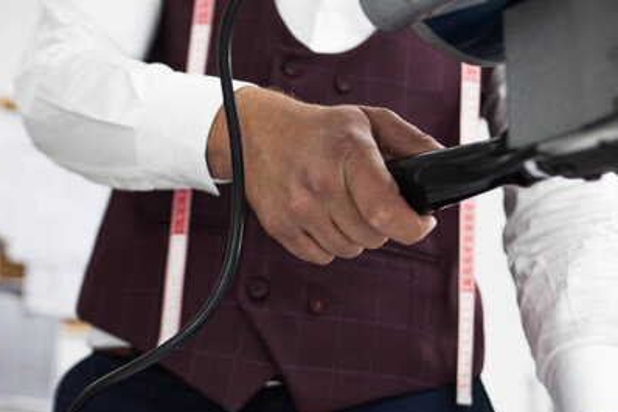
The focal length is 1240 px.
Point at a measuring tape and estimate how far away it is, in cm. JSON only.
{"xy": [468, 241], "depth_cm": 105.0}
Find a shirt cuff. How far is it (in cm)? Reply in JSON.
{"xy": [179, 131], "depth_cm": 88.7}
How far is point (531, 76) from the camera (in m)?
0.671
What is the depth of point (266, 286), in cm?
100.1
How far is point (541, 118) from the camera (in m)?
0.662
